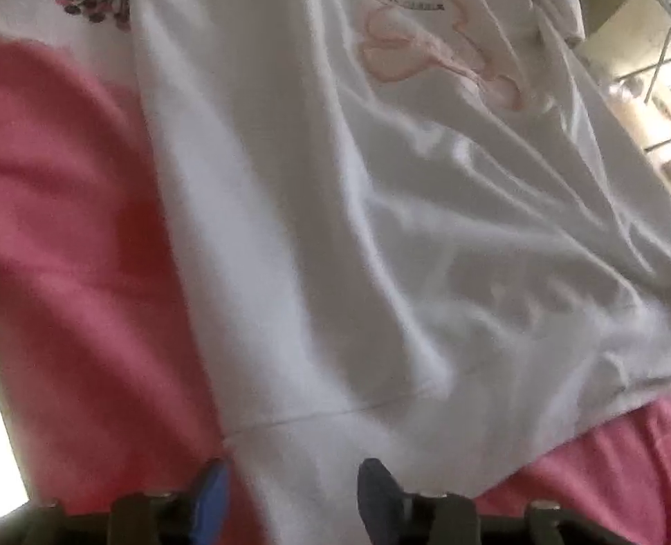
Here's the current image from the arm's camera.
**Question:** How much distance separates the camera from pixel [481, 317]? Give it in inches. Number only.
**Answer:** 11.0

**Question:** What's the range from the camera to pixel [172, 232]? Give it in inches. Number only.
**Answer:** 8.9

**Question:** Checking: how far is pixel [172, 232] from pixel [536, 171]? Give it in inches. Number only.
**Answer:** 9.9

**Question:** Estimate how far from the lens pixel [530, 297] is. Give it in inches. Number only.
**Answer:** 11.8

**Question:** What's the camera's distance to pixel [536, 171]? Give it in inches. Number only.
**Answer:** 13.6

